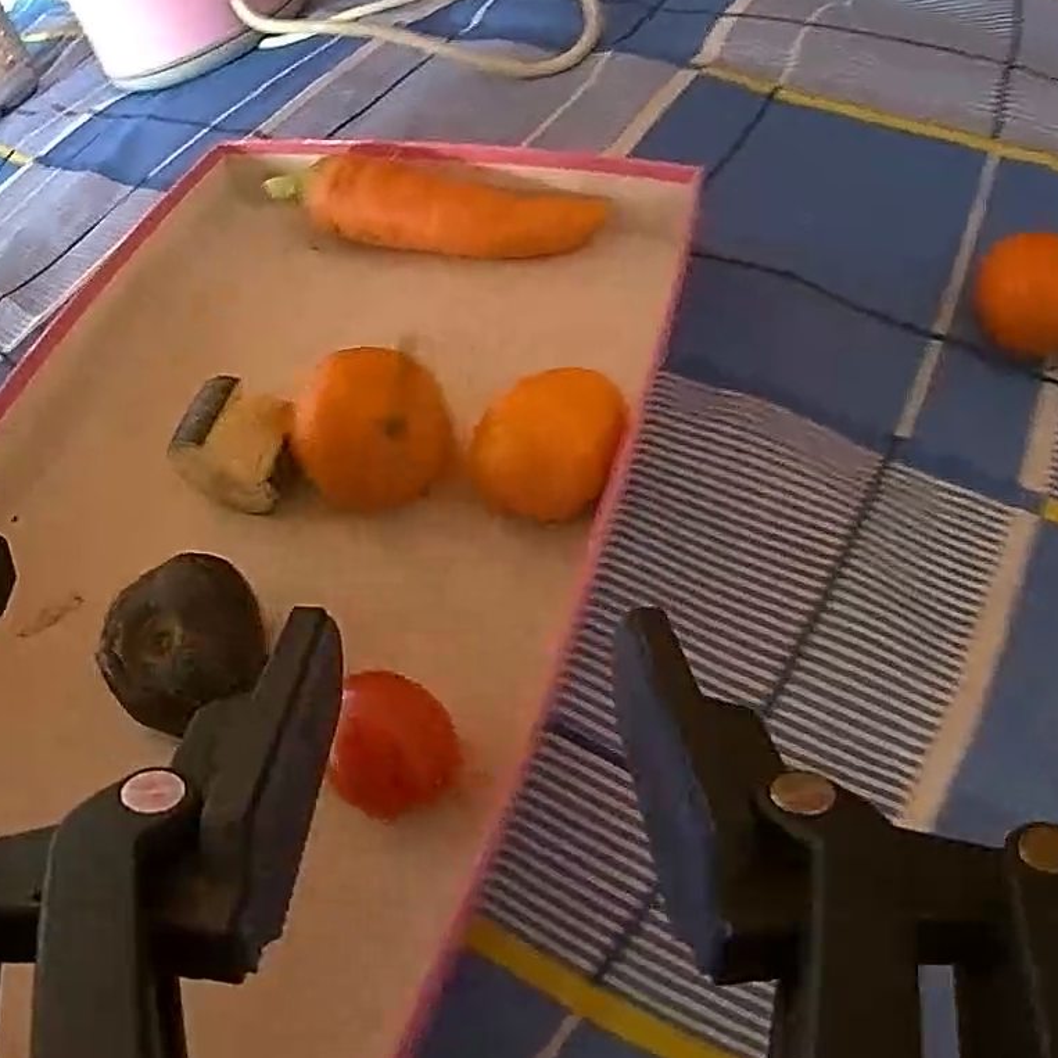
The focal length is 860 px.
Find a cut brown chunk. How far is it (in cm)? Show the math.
Pixel: (235, 448)
Endpoints: (180, 419), (291, 470)
Size in the image = √((291 − 180)² + (470 − 419)²) = 122 px
Physical size ≈ 3.3 cm
Distance = focal length × physical size / size in the image = 860 × 3.3 / 122 = 23.3 cm
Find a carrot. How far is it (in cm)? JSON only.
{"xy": [454, 215], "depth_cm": 27.5}
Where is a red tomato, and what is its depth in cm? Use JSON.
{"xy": [394, 742], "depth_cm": 15.9}
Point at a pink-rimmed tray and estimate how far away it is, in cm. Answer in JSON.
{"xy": [641, 406], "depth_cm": 19.5}
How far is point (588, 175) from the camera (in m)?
0.271
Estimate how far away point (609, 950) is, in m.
0.142
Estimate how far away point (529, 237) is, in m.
0.274
